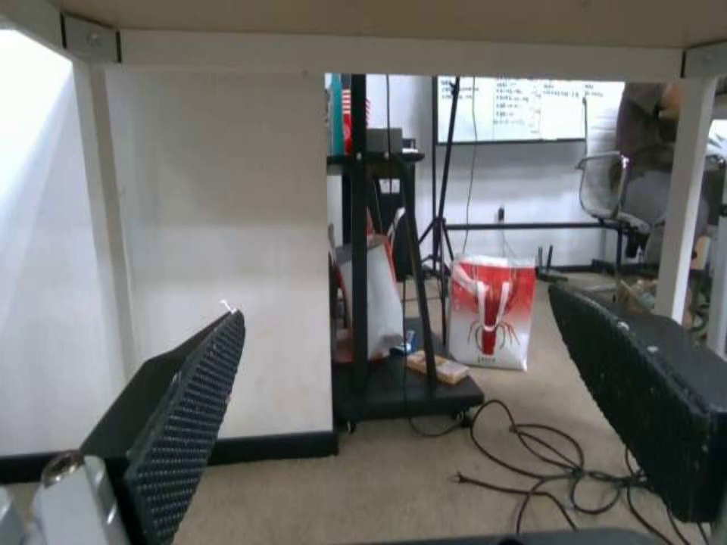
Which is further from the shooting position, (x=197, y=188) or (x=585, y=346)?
(x=197, y=188)

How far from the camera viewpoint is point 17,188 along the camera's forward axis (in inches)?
29.18

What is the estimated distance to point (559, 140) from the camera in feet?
8.956

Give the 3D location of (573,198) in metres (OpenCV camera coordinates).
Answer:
(1.755, -0.496, 3.069)

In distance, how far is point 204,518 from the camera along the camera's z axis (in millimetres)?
719

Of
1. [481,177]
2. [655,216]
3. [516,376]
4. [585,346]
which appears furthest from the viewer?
[481,177]

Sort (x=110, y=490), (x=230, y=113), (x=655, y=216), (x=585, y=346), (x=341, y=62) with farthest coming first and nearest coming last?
(x=655, y=216) → (x=230, y=113) → (x=341, y=62) → (x=585, y=346) → (x=110, y=490)

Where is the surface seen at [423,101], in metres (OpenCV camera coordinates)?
(0.432, -0.966, 2.679)

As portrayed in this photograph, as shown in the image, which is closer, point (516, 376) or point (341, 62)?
point (341, 62)

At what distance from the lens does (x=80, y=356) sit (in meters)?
0.802

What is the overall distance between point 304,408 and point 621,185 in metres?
1.722

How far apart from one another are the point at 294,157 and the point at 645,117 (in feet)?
5.487

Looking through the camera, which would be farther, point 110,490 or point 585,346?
point 585,346

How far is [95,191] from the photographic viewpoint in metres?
0.661

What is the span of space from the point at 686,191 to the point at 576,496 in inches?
22.10

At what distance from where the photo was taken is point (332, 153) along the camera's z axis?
39.31 inches

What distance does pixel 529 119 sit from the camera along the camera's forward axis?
8.719ft

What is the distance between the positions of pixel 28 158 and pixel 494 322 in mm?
1336

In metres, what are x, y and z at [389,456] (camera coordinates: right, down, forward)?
(0.062, 0.328, 0.899)

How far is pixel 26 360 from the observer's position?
0.788 meters

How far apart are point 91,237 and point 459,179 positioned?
2592 millimetres

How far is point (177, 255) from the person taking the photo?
797mm

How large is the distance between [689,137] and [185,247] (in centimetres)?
111.8
